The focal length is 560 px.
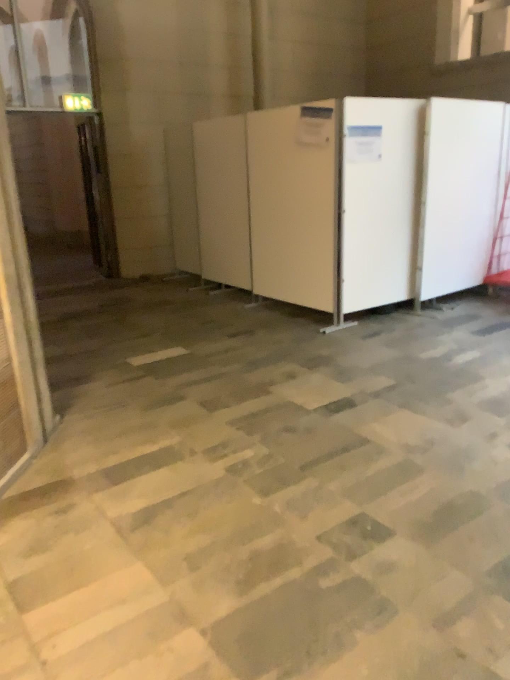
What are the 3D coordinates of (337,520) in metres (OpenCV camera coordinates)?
(0.35, 0.79, 2.36)

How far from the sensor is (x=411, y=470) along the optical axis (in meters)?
2.71

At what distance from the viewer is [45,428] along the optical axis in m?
3.02

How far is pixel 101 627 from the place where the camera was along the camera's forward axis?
1.86 meters

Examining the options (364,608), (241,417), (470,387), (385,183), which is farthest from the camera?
(385,183)

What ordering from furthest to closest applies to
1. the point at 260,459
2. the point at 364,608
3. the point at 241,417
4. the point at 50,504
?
the point at 241,417 → the point at 260,459 → the point at 50,504 → the point at 364,608

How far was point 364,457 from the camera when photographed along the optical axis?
2.86 meters

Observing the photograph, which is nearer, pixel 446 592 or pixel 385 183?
pixel 446 592

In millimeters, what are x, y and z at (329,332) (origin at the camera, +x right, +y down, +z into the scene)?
(659, -4, 4898)

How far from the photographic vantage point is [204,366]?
4.25 metres

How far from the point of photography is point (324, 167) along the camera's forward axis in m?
4.83

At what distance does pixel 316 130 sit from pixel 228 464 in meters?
3.16

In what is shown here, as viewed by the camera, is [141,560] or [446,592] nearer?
[446,592]

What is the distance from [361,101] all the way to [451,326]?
2.06m

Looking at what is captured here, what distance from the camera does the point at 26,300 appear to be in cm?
288

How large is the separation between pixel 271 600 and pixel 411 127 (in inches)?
170

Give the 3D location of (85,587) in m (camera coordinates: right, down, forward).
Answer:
(-0.61, 0.92, 2.04)

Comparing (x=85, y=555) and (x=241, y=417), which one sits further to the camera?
(x=241, y=417)

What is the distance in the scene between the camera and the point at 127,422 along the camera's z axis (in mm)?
3363

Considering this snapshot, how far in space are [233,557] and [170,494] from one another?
1.81ft

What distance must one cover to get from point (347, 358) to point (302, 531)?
2.12m

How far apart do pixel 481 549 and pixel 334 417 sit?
1282mm

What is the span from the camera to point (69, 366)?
4.30 metres
